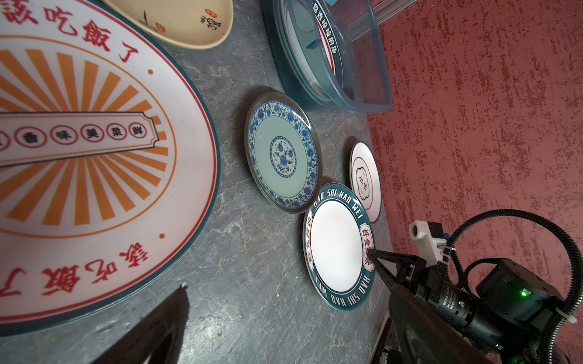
Q1. L/R offset to the sunburst plate located at 79,158 from the tips?
A1. 13.0 cm to the left

Q2. Up or down, in the image from the gripper's camera, to point the fingers at the sunburst plate located at 79,158?
A2. Up

Q3. I need the approach-axis distance from the fingertips to the sunburst plate located at 79,158.
A3. 6.1 cm

